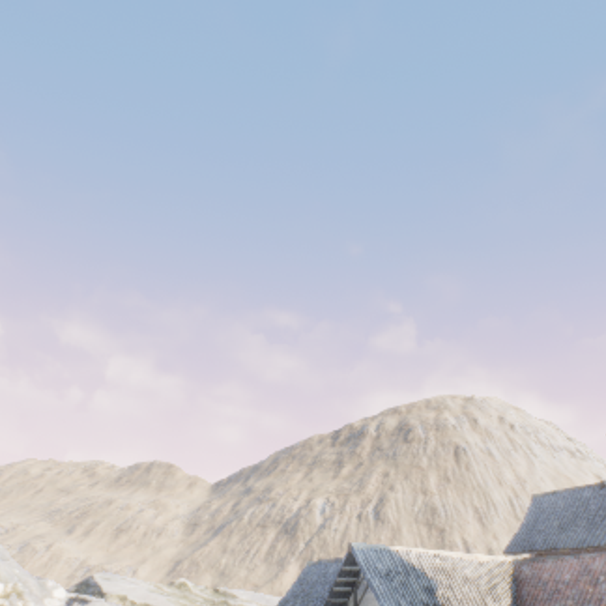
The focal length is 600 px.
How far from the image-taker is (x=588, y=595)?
17.0 metres

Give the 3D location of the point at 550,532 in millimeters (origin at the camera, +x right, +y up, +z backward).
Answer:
(11048, -10190, -24196)

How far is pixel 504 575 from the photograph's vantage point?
2010 centimetres

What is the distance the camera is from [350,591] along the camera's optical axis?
1856 centimetres

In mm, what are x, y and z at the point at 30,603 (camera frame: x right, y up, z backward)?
(-11457, -12824, -24505)

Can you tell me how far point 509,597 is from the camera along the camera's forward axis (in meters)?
19.1

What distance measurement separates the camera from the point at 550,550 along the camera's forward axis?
2306cm

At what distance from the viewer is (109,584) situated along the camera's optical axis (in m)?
37.1

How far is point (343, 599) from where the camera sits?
1849cm

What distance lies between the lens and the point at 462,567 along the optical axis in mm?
19543

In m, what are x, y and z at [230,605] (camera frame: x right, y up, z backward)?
(-4.83, -20.43, -37.69)

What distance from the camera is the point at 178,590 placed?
1534 inches
